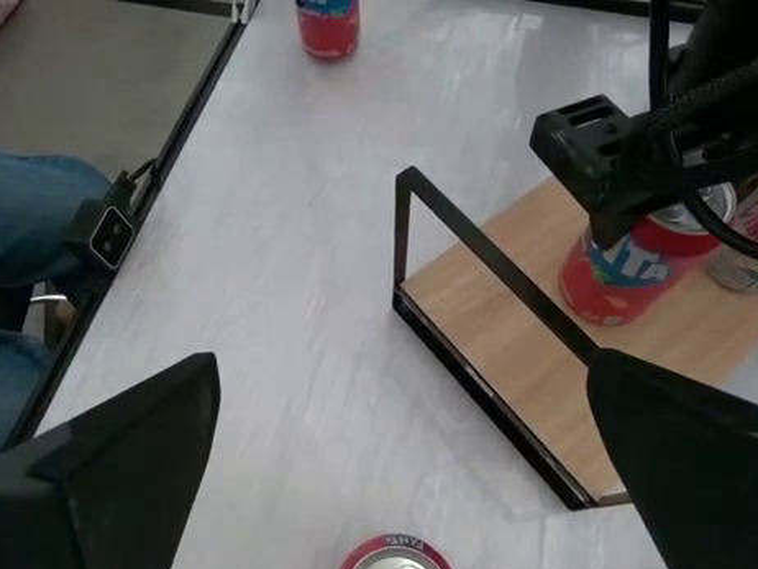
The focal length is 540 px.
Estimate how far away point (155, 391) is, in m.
0.087
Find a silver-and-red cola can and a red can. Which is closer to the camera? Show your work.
Silver-and-red cola can: at (392, 564), depth ≈ 26.3 cm
Red can: at (324, 30), depth ≈ 54.1 cm
Depths: 26.3 < 54.1
Closer to the camera: silver-and-red cola can
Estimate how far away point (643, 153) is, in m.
0.226
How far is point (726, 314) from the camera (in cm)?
38.6
